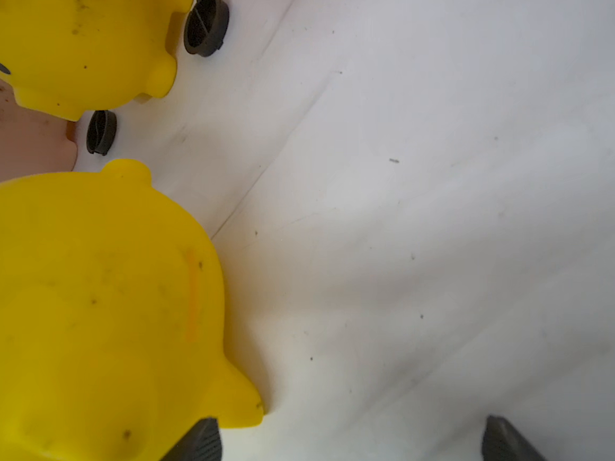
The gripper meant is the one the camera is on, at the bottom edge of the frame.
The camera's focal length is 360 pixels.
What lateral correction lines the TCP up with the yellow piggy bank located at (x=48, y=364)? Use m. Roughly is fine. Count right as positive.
-0.08
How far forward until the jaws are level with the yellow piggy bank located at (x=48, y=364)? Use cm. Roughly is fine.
1
